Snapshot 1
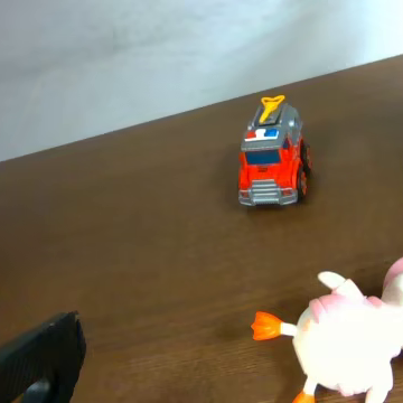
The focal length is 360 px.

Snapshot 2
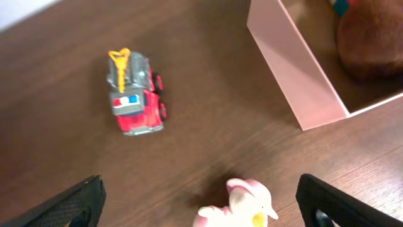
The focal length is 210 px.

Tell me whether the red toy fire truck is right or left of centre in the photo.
left
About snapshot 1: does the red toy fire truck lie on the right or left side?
right
